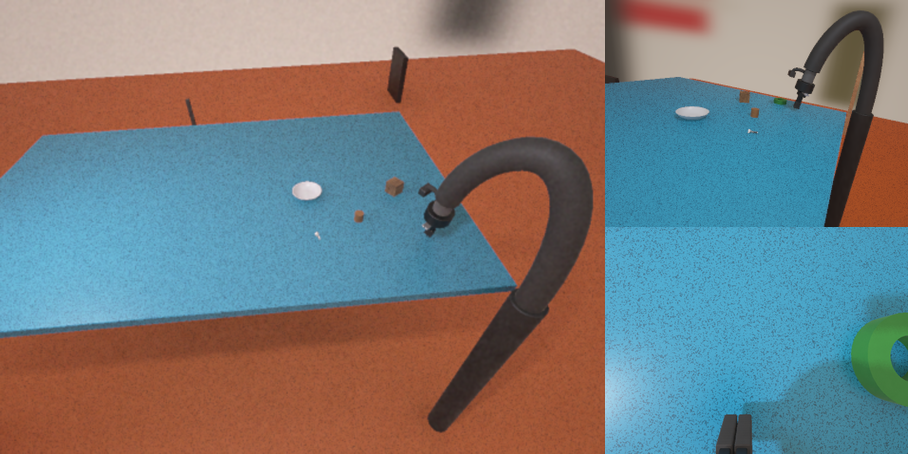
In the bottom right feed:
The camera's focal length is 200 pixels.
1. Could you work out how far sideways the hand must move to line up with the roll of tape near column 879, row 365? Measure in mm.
93 mm to the right, roughly.
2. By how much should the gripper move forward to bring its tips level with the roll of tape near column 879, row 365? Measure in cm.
Close to 1.2 cm.
